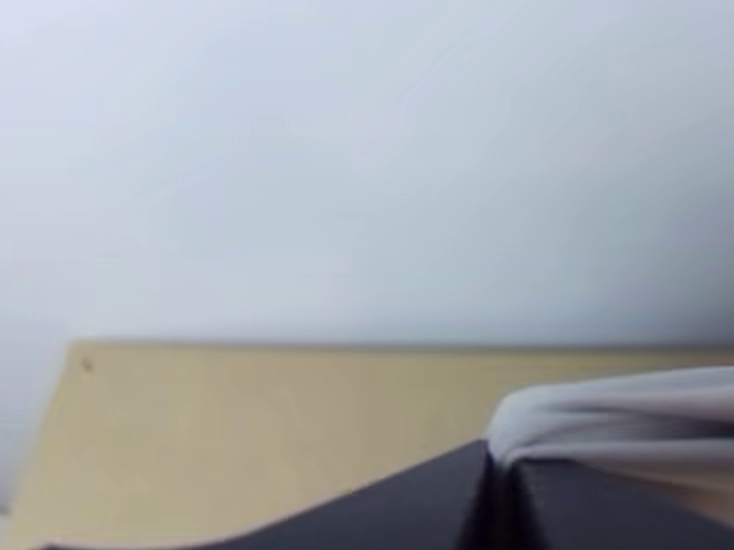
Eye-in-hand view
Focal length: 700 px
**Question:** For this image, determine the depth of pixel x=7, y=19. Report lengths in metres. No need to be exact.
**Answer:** From the lens, pixel x=7, y=19 is about 0.38 m away.

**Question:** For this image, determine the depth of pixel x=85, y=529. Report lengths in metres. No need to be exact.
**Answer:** From the lens, pixel x=85, y=529 is about 0.43 m away.

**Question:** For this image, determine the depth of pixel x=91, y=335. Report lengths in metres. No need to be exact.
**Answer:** From the lens, pixel x=91, y=335 is about 0.57 m away.

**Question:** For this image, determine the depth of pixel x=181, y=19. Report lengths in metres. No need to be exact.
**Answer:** From the lens, pixel x=181, y=19 is about 0.38 m away.

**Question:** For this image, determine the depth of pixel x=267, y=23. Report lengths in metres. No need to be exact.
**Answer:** From the lens, pixel x=267, y=23 is about 0.38 m away.

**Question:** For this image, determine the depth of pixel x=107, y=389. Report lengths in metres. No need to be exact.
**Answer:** From the lens, pixel x=107, y=389 is about 0.52 m away.

